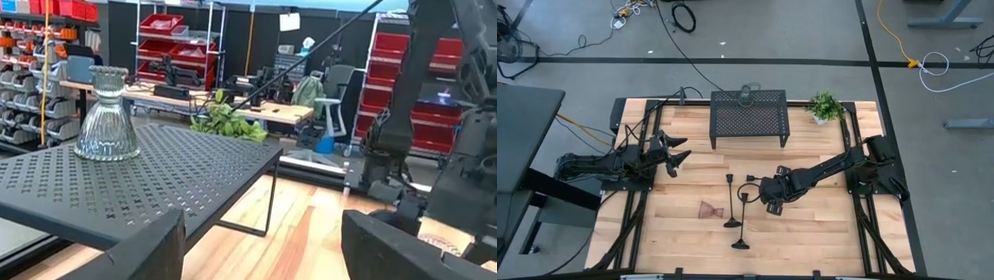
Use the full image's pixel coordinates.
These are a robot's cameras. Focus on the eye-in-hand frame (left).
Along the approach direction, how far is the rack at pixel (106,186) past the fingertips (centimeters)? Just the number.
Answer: 17.2
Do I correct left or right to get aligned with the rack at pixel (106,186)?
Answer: left
